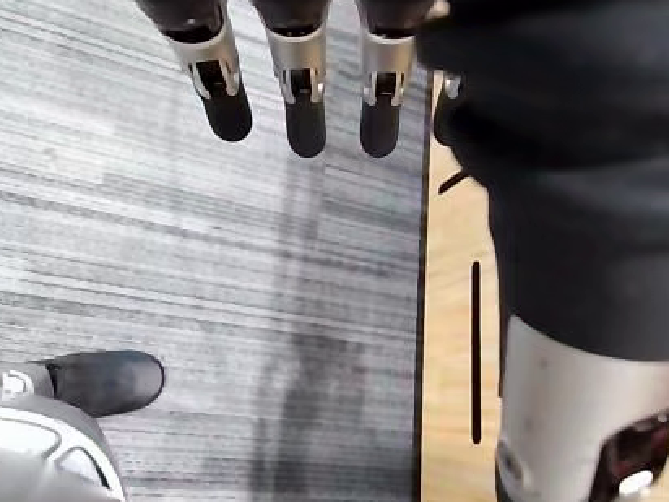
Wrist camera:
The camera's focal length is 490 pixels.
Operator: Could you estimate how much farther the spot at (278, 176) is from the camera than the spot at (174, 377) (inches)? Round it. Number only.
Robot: 4
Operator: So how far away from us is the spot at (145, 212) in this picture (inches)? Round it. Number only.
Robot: 24
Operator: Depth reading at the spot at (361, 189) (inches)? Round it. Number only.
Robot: 28
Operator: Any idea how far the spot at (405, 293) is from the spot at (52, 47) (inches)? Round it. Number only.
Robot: 21
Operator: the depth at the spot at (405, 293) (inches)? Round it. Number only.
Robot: 27
